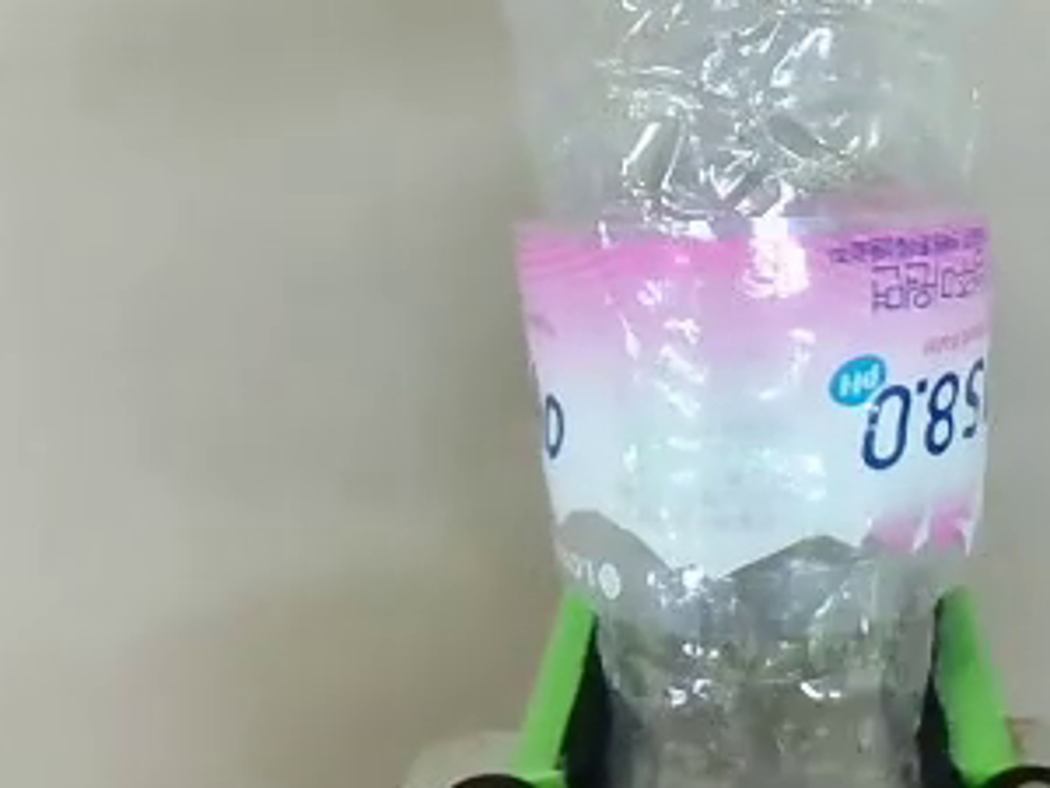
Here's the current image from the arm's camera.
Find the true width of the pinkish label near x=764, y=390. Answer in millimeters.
approx. 43 millimeters
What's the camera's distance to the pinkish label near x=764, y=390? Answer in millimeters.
approx. 112 millimeters
